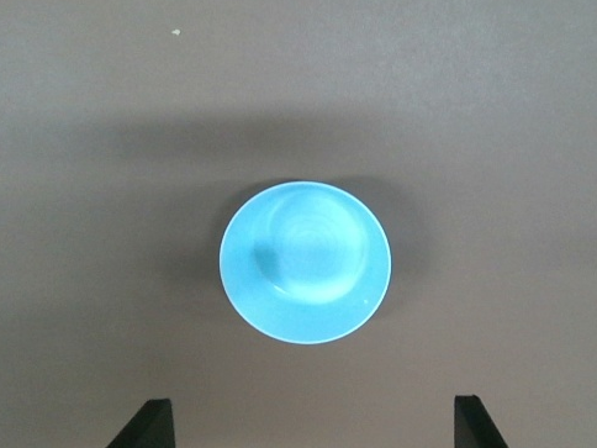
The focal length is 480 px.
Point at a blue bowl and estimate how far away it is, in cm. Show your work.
Location: (306, 261)
Opposite edges: (220, 262), (390, 262)
Span in the image = 390 - 220 = 170 px
Physical span ≈ 12.2 cm
Depth = focal length · physical span / span in the image = 480 · 12.2 / 170 = 34.4 cm
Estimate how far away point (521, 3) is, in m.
0.33
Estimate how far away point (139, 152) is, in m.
0.36
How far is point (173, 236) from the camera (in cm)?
37.7
